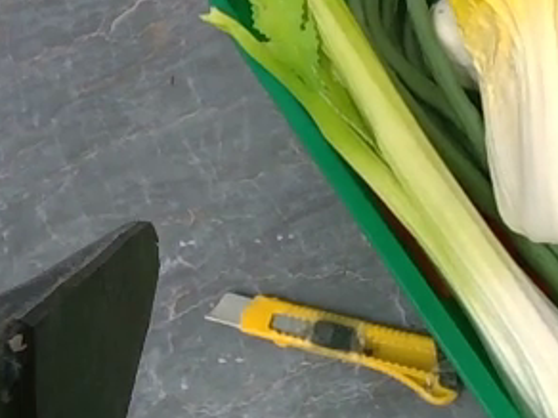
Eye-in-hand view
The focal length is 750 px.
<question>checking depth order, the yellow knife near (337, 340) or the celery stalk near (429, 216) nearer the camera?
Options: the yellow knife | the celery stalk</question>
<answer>the celery stalk</answer>
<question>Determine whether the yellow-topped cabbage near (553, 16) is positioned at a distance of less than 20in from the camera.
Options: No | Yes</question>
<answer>Yes</answer>
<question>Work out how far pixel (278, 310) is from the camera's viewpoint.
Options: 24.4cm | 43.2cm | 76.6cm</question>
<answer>43.2cm</answer>
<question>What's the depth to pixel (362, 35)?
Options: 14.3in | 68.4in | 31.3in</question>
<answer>14.3in</answer>
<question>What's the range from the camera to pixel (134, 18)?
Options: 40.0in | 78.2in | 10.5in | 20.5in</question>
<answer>20.5in</answer>
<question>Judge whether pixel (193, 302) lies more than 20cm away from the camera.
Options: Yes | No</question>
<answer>Yes</answer>
